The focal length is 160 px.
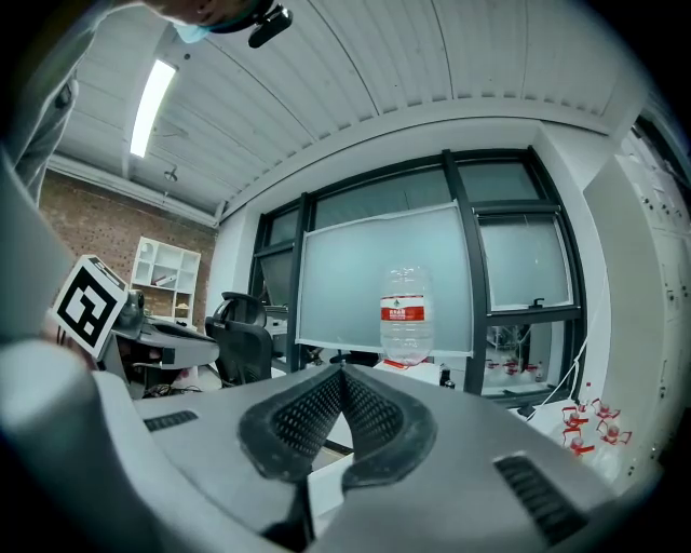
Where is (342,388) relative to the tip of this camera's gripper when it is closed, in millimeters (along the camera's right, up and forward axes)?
(5, -17, -10)

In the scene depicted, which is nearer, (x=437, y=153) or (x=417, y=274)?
(x=417, y=274)

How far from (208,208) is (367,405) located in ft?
11.945

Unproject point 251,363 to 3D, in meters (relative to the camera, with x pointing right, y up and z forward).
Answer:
(-0.429, -0.368, 0.637)

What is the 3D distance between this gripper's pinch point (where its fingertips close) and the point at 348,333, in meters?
1.363

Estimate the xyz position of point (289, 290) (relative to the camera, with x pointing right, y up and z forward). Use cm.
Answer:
(-59.4, -8.1, 168.7)

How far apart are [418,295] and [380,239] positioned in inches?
36.04

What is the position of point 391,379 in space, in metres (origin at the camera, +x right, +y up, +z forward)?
(0.026, -0.055, 0.083)

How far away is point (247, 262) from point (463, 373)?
2.727 m

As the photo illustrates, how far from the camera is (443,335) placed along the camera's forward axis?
1063 millimetres

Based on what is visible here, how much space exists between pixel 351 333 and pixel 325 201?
155.5 centimetres

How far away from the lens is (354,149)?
1.289m

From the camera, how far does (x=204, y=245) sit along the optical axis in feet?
7.511

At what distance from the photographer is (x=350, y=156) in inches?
53.17

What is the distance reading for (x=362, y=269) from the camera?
1.441 meters

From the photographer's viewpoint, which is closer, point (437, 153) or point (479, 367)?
point (479, 367)

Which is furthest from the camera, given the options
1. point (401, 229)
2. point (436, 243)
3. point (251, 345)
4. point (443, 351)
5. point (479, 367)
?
point (401, 229)

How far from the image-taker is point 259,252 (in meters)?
2.099

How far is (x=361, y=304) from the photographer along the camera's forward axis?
4.581 ft

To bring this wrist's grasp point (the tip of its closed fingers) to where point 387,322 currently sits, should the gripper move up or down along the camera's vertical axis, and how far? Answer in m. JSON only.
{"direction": "down", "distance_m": 0.114}

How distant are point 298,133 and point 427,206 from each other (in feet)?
4.838

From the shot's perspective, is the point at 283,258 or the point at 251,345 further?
the point at 283,258

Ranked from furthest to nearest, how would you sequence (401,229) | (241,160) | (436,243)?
1. (241,160)
2. (401,229)
3. (436,243)

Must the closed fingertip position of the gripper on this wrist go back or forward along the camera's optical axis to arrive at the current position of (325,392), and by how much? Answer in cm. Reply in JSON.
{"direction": "back", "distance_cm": 2.1}

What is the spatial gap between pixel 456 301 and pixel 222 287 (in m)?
2.720

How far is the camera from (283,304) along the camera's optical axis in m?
1.819

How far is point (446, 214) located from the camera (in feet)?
3.853
